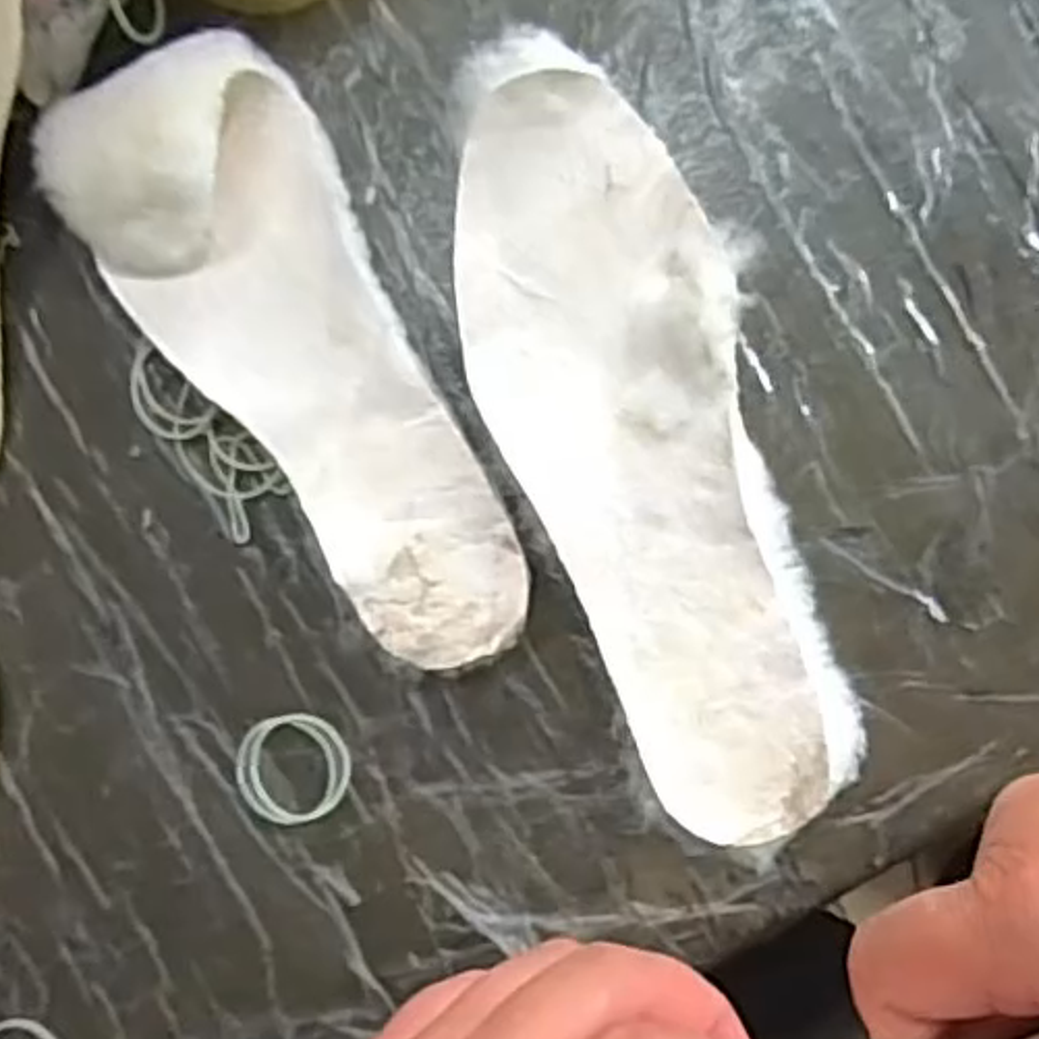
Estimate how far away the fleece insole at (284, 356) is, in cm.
43.3
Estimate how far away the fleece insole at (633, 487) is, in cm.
42.4
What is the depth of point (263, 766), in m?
0.464
